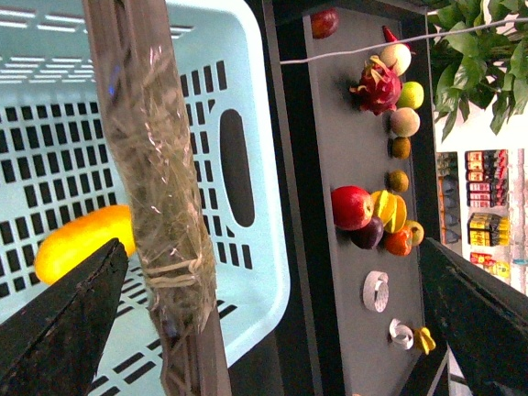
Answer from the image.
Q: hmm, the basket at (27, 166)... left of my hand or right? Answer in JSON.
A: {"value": "left"}
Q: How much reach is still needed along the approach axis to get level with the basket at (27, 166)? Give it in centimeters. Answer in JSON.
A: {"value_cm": 23.1}
